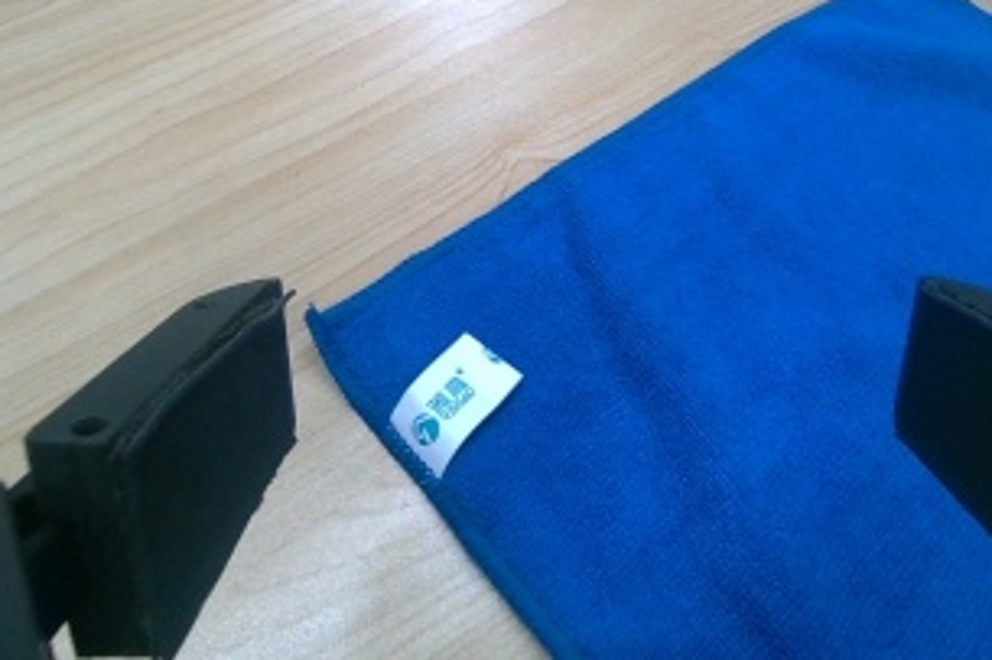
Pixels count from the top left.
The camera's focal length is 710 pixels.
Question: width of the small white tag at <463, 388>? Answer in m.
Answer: 0.019

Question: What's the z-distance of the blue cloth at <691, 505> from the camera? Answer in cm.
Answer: 17.9

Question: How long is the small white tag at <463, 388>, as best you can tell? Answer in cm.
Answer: 3.1

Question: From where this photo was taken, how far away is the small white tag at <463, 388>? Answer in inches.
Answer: 7.2

